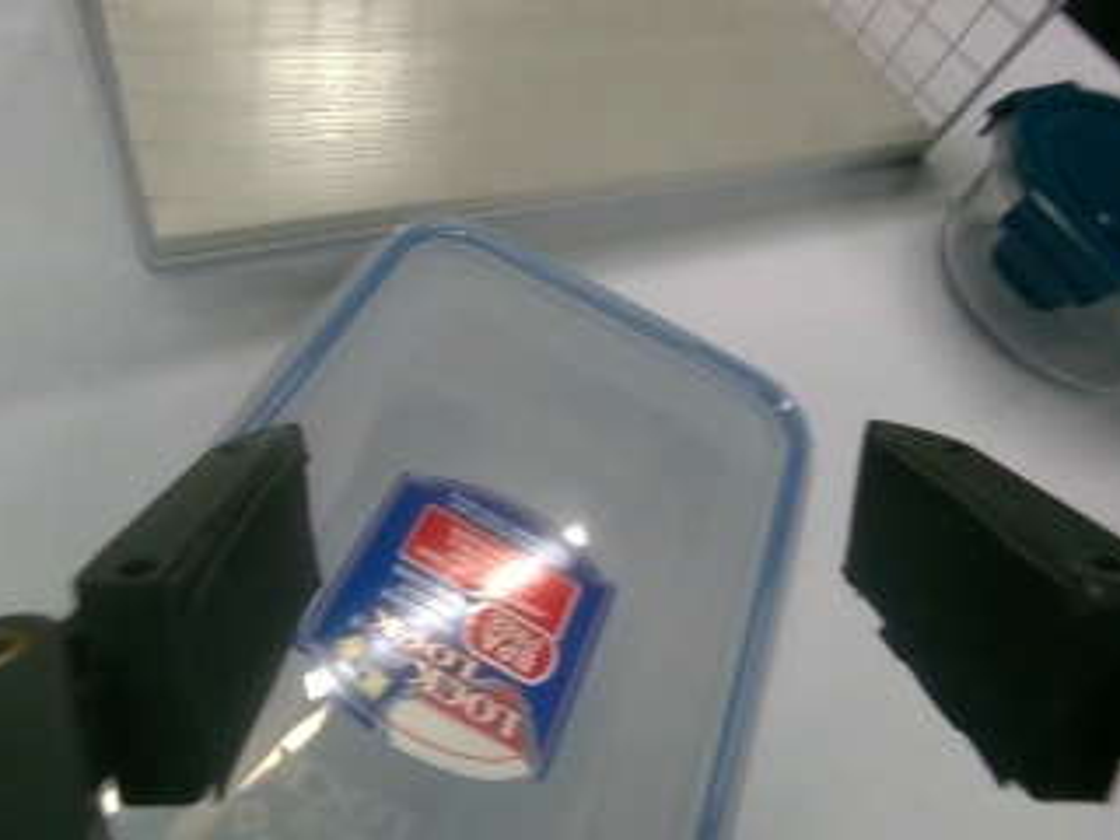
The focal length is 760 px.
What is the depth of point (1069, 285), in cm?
29.1
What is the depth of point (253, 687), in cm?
7.9
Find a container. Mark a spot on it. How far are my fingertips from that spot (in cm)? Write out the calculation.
Where the fingertips would meet: pixel (572, 470), depth ≈ 11.4 cm
Container: pixel (1097, 229), depth ≈ 29.8 cm
Forward = object depth - fingertip depth = 29.8 - 11.4 = 18.4 cm
Right of the fingertips ≈ 22.3 cm
Down from the fingertips ≈ -8.3 cm
Distance = √(forward² + right² + down²) = √(18.4² + 22.3² + (-8.3)²) = 30.1 cm
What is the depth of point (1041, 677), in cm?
6.9
